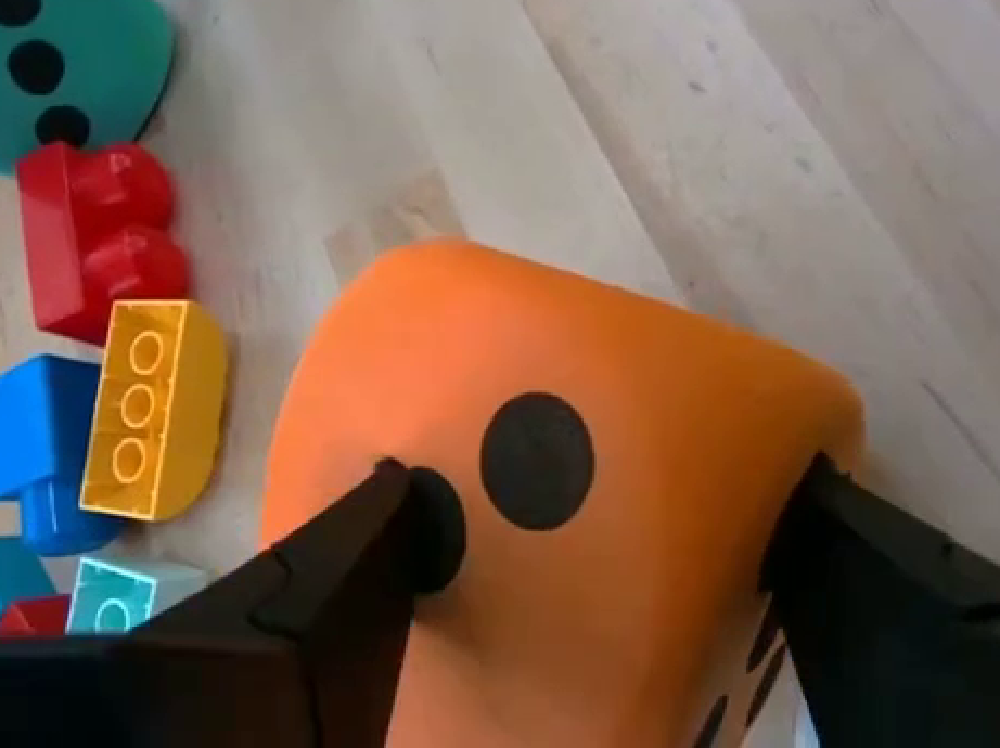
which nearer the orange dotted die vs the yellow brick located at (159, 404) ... The orange dotted die
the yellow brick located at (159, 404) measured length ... 2.4 in
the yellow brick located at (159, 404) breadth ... 1.3 in
